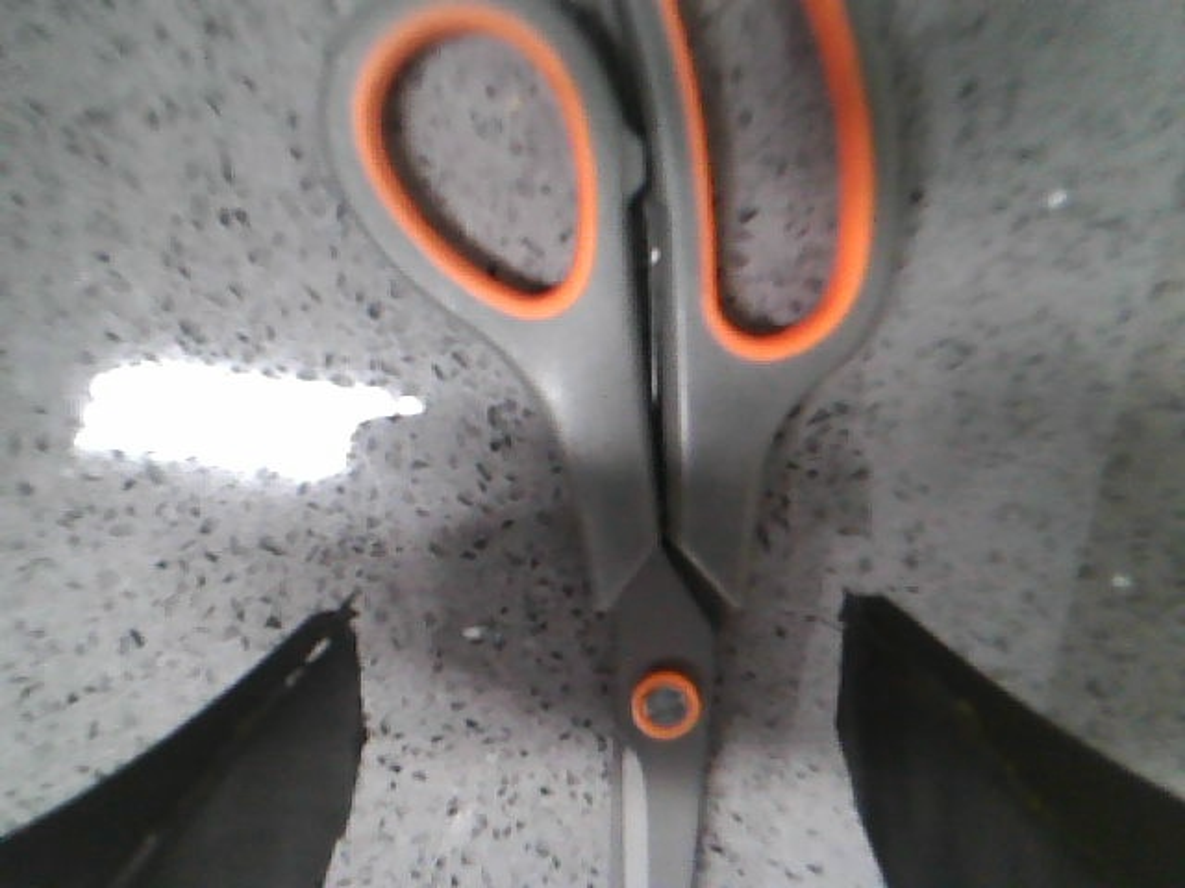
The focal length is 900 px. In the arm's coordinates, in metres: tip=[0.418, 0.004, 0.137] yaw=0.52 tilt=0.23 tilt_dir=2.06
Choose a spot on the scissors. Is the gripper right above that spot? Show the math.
Scissors: at (641, 426)
Where the gripper would land: (601, 615)
Error right in the picture: about 0.006 m
Error up in the picture: about 0.029 m
Picture right, in the arm's axes = (cos(yaw), sin(yaw)) = (cos(0.52), sin(0.52)) = (0.868, 0.497)
Picture up, in the arm's axes = (-sin(yaw), cos(yaw)) = (-0.497, 0.868)
Move = error right * picture right + error up * picture up = 0.006 * (0.868, 0.497) + 0.029 * (-0.497, 0.868) = (-0.009, 0.028) m
Target = tip + move = (0.418, 0.004) + (-0.009, 0.028) = (0.409, 0.032) m
Length of the move = sqrt((-0.009)^2 + 0.028^2) = 0.029 m
Lined up (within 0.02 m)? 0.029 >= 0.02, so no
